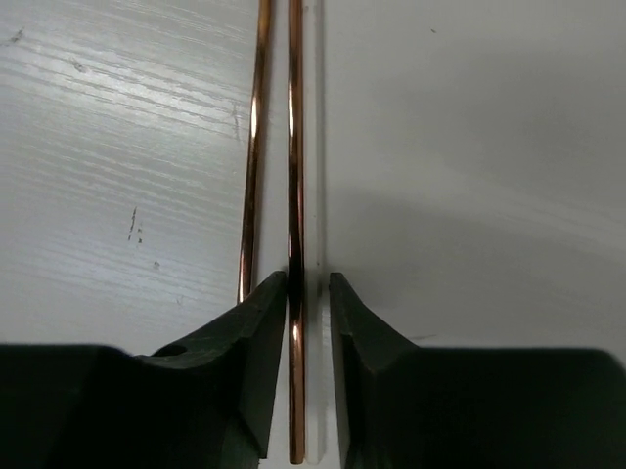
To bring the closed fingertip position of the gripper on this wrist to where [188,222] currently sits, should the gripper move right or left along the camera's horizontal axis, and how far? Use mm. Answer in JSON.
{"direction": "left", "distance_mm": 45}

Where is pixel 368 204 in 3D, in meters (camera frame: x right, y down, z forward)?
(0.017, -0.010, 0.142)

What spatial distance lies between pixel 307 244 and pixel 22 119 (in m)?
0.11

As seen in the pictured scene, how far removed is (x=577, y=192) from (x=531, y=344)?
0.210ft

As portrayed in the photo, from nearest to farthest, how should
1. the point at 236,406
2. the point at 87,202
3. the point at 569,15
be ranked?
1. the point at 236,406
2. the point at 569,15
3. the point at 87,202

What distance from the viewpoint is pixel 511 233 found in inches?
5.67

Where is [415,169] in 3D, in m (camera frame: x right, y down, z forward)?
(0.034, -0.022, 0.138)

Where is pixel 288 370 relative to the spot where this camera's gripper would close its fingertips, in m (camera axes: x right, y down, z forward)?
(-0.008, 0.040, 0.013)

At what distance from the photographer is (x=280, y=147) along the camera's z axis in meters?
0.14

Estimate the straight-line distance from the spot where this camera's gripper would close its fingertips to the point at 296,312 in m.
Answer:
0.01

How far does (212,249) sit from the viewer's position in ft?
0.49

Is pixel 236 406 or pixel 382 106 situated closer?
pixel 236 406

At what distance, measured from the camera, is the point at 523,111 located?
13.2cm

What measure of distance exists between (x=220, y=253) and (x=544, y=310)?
0.13 metres

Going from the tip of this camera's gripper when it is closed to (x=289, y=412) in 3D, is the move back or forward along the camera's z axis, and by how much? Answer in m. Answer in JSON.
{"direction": "forward", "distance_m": 0.019}

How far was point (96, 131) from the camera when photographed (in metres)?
0.14

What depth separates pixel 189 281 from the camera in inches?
6.00

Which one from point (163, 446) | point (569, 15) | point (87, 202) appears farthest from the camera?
point (87, 202)

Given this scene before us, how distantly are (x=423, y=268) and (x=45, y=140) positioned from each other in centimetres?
14.8

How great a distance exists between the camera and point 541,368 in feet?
0.11

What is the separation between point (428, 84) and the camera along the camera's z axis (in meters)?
0.13

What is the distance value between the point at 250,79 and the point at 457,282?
0.11 meters

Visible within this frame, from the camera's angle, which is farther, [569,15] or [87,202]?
[87,202]

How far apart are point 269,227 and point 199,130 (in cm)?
4.3

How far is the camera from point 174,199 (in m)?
0.14

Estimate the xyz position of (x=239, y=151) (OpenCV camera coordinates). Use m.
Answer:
(-0.030, -0.029, 0.137)
